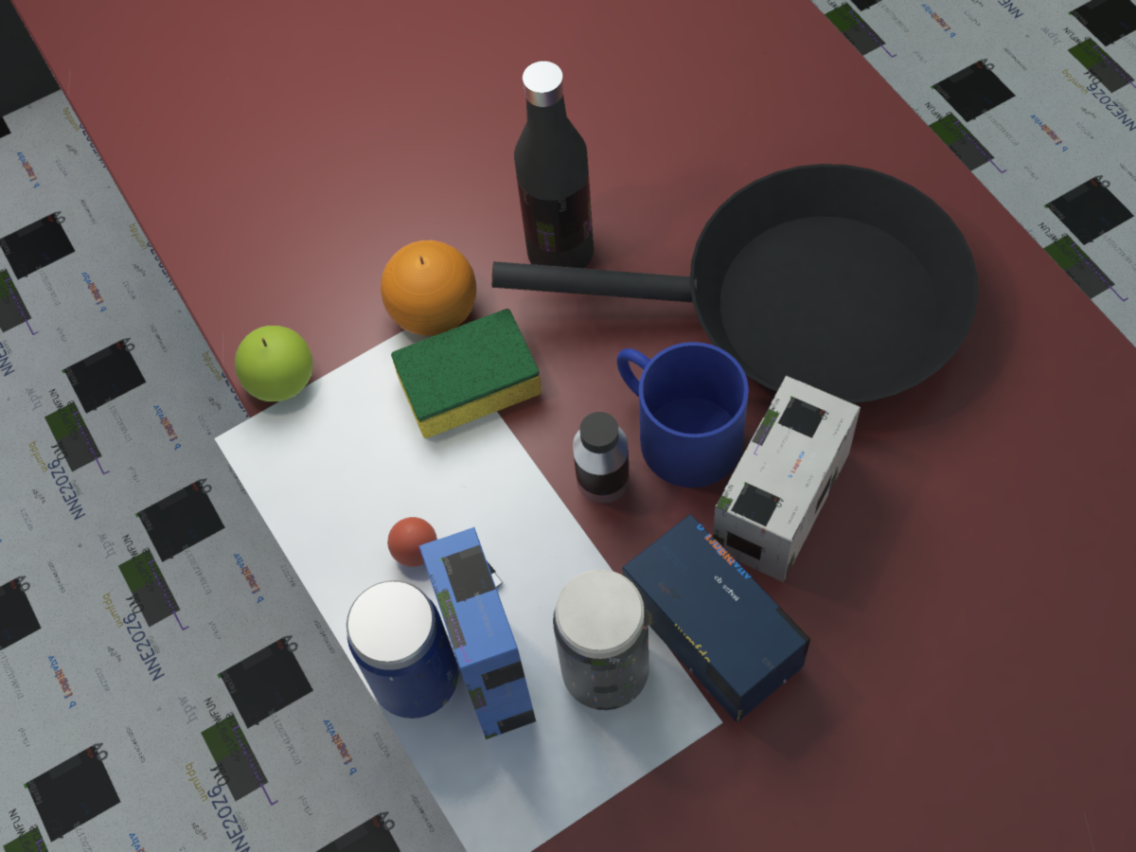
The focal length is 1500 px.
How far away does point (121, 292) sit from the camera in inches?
91.99

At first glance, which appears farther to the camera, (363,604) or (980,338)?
(980,338)

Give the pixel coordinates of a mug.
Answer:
[689,405]

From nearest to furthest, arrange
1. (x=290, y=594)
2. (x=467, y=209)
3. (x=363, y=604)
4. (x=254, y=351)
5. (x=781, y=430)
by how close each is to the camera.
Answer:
(x=363, y=604)
(x=781, y=430)
(x=254, y=351)
(x=467, y=209)
(x=290, y=594)

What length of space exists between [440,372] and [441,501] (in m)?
0.107

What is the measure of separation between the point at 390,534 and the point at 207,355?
3.852 feet

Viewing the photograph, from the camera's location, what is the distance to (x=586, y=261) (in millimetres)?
1330

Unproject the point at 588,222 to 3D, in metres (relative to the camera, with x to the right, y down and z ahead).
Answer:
(0.017, -0.174, 1.288)

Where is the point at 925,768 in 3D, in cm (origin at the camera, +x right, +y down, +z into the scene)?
(26.5, 25.3, 111.3)

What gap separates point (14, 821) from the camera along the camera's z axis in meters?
1.958

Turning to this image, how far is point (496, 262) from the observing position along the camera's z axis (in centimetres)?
125.5

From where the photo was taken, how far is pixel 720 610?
3.645ft

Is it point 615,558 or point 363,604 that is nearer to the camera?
point 363,604

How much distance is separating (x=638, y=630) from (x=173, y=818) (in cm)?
112.9

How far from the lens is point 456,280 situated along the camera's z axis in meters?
1.258

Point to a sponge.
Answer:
(467, 373)

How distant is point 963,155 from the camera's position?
2371mm

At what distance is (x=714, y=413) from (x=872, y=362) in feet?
0.468

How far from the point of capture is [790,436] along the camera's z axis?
1.154 meters
